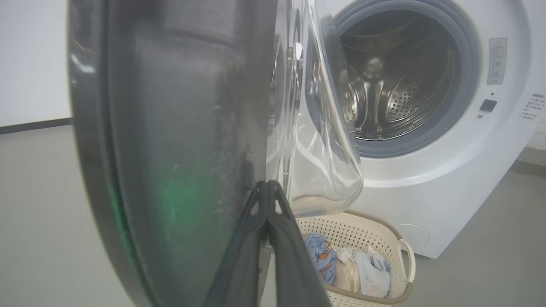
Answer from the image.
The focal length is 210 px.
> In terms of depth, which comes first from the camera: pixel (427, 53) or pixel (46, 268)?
pixel (427, 53)
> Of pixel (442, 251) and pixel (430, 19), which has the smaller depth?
pixel (430, 19)
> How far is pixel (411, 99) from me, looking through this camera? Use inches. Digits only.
17.5
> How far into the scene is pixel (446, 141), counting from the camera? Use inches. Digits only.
17.1
